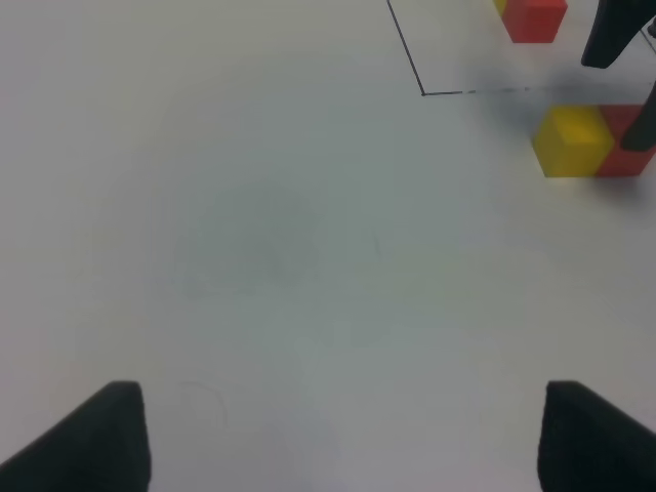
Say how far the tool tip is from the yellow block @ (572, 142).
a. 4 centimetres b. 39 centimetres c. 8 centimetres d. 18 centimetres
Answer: b
